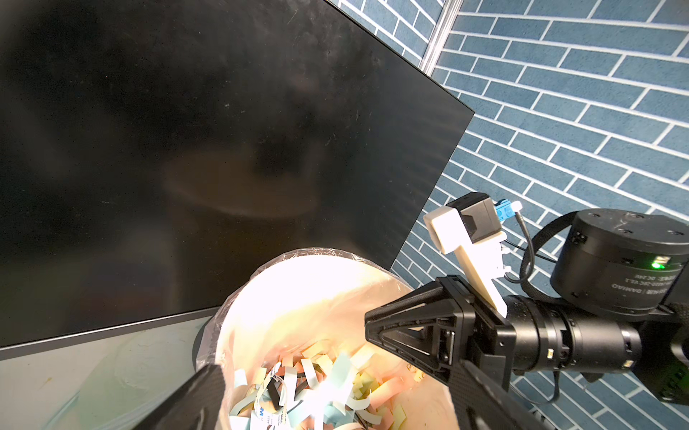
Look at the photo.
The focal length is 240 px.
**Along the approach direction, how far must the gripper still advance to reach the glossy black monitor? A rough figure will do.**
177 mm.

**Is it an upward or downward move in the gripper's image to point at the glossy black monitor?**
Up.

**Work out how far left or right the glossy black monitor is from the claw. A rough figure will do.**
114 mm to the left.

